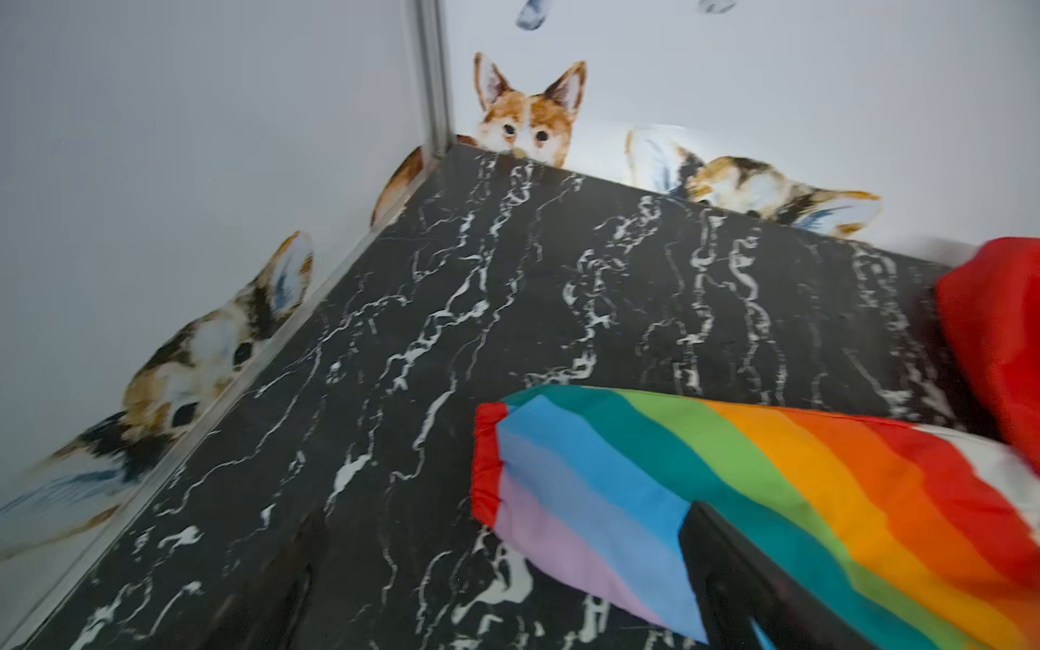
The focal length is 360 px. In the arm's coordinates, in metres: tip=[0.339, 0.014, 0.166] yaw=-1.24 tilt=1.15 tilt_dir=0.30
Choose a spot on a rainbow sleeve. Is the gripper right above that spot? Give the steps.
Rainbow sleeve: at (894, 513)
Going straight down, the gripper lands at: (497, 585)
Gap right in the image ~ 0.254 m
Gap up in the image ~ 0.033 m
Image right, in the arm's axes = (cos(yaw), sin(yaw)) = (cos(-1.24), sin(-1.24)) = (0.325, -0.946)
Image up, in the arm's axes = (-sin(yaw), cos(yaw)) = (0.946, 0.325)
Move = gap right * image right + gap up * image up = 0.254 * (0.325, -0.946) + 0.033 * (0.946, 0.325) = (0.114, -0.230) m
Target = tip + move = (0.339, 0.014) + (0.114, -0.230) = (0.453, -0.216) m
Length of the move = sqrt(0.114**2 + (-0.230)**2) = 0.257 m
Lined up (within 0.02 m)? 0.257 >= 0.02, so no
